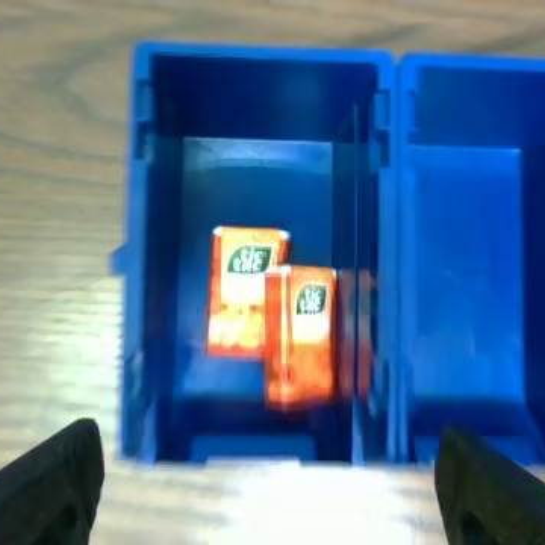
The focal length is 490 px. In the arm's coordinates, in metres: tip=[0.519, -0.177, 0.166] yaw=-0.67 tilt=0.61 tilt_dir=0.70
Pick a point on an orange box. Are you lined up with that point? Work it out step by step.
Orange box: at (250, 249)
Going straight down, the gripper lands at: (237, 381)
Gap right in the picture ≈ 0.003 m
Gap up in the picture ≈ 0.064 m
Picture right, in the arm's axes = (cos(yaw), sin(yaw)) = (cos(-0.67), sin(-0.67)) = (0.784, -0.621)
Picture up, in the arm's axes = (-sin(yaw), cos(yaw)) = (0.621, 0.784)
Move = gap right × picture right + gap up × picture up = 0.003 × (0.784, -0.621) + 0.064 × (0.621, 0.784) = (0.042, 0.048) m
Goal = tip + move = (0.519, -0.177) + (0.042, 0.048) = (0.561, -0.129) m
Length of the move = √(0.042² + 0.048²) = 0.064 m
Lined up (within 0.02 m)? 0.064 ≥ 0.02, so no
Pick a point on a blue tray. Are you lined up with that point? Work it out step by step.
Blue tray: at (523, 141)
Going straight down, the gripper lands at: (237, 381)
Gap right in the picture ≈ 0.146 m
Gap up in the picture ≈ 0.127 m
Picture right, in the arm's axes = (cos(yaw), sin(yaw)) = (cos(-0.67), sin(-0.67)) = (0.784, -0.621)
Picture up, in the arm's axes = (-sin(yaw), cos(yaw)) = (0.621, 0.784)
Move = gap right × picture right + gap up × picture up = 0.146 × (0.784, -0.621) + 0.127 × (0.621, 0.784) = (0.193, 0.009) m
Goal = tip + move = (0.519, -0.177) + (0.193, 0.009) = (0.712, -0.168) m
Length of the move = √(0.193² + 0.009²) = 0.193 m
Lined up (within 0.02 m)? 0.193 ≥ 0.02, so no
